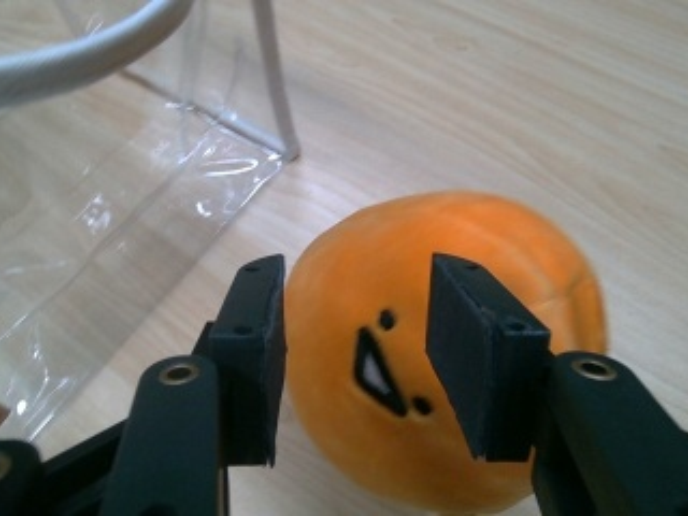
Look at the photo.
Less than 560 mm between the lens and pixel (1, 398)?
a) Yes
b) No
a) Yes
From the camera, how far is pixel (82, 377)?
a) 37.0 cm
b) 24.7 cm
b) 24.7 cm
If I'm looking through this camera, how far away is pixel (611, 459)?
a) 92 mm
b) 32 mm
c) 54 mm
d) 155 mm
c) 54 mm
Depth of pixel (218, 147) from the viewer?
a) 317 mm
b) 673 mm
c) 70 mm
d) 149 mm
a) 317 mm
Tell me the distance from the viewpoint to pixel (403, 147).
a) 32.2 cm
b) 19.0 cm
a) 32.2 cm
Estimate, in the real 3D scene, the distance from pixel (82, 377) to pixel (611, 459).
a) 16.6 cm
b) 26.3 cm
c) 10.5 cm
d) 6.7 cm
b) 26.3 cm
